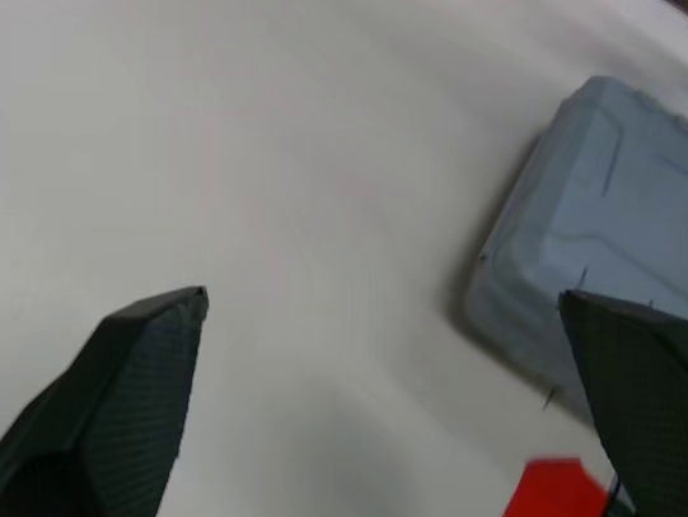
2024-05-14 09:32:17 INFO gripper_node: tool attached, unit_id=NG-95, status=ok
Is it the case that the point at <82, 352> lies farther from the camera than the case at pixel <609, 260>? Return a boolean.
False
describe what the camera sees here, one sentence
Two dark gripper fingers reach in over a pale surface, with a grey hard case on the right and part of a red object at the bottom edge.
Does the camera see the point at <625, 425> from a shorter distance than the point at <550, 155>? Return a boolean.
True
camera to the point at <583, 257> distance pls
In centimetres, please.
18.7
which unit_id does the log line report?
NG-95
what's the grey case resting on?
The grey case is resting on a plain, light-coloured surface.
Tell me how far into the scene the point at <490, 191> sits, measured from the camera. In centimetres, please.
24.6
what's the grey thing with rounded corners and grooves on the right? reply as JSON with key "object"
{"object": "hard case"}
